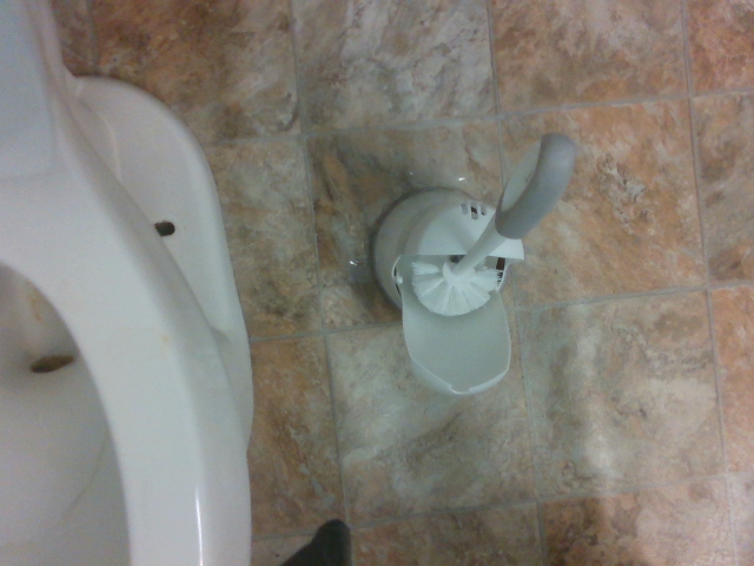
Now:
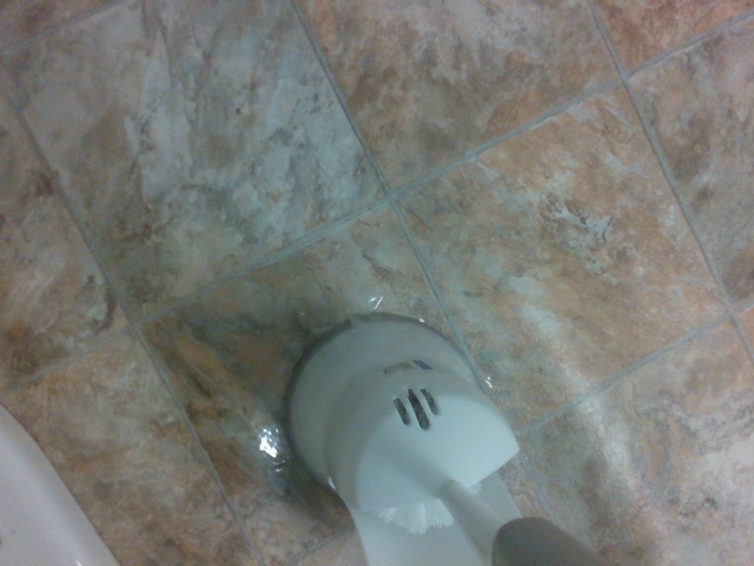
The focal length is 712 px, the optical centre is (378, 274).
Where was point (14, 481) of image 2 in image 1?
[201, 197]
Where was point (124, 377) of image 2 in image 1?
[285, 166]
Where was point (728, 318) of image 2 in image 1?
[703, 290]
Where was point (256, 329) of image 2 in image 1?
[377, 168]
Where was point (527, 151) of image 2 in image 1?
[602, 119]
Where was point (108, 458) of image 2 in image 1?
[257, 213]
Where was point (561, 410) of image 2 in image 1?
[559, 304]
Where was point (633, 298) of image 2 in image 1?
[639, 250]
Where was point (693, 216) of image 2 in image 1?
[704, 208]
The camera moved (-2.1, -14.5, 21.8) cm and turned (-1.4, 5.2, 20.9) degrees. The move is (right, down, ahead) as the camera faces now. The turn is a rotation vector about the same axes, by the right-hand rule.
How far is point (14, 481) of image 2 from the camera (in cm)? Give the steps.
Match in image 1: (201, 197)
Lens distortion: small
With the camera's turn undone = (201, 197) rotated by (1.4, -5.2, -20.9) degrees = (112, 260)
Shift in y = 260 - 481 = -221 px
Pixels from centre = 260 - 274 = -14 px
Depth = (focal length * move down - pixels from centre * move ahead) / shift = (712 * (-14.5) - (-14) * 21.8) / (-221) = (-10324 - (-305.2)) / (-221) = -10018.8 / (-221) = 45.3 cm
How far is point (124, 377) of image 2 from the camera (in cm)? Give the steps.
Match in image 1: (285, 166)
Lens distortion: small
With the camera's turn undone = (285, 166) rotated by (1.4, -5.2, -20.9) degrees = (183, 199)
Shift in y = 199 - 377 = -178 px
Pixels from centre = 199 - 274 = -75 px
Depth = (focal length * move down - pixels from centre * move ahead) / shift = (712 * (-14.5) - (-75) * 21.8) / (-178) = (-10324 - (-1635)) / (-178) = -8689 / (-178) = 48.8 cm
